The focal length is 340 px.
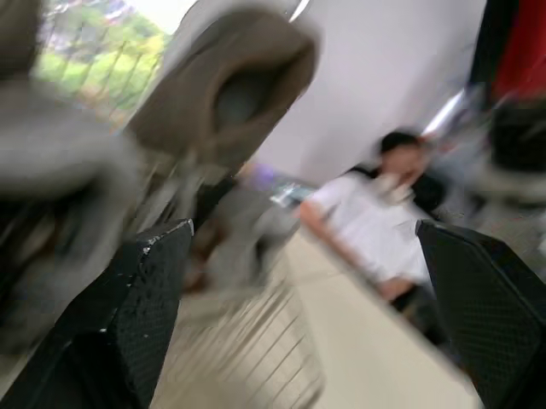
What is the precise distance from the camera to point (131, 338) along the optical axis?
0.203 ft

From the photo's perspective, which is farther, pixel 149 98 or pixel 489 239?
pixel 149 98

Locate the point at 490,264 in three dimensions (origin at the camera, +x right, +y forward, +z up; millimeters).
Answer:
(44, 68, -12)

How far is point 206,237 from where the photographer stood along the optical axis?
19.1 centimetres

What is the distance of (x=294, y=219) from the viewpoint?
8.88 inches

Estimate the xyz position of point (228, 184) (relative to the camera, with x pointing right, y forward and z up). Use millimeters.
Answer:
(-30, 220, 13)

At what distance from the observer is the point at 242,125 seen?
200 mm

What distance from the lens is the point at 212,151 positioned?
0.192m

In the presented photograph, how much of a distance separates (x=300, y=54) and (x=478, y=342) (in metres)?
0.176

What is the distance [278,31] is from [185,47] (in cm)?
5.3

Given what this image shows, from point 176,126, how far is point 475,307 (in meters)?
0.147

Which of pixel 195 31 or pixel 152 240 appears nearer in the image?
pixel 152 240

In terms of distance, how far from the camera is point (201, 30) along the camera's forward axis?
0.187 metres

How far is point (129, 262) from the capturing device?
0.067 meters

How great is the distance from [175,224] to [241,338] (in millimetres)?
292

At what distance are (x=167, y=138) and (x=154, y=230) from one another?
0.097m

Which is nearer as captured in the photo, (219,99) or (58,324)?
(58,324)

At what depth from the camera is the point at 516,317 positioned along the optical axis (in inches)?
2.40

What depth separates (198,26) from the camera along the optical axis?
19.3 centimetres

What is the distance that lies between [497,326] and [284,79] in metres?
0.172

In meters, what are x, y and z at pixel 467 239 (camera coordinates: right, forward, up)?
(0.044, 0.077, -0.008)
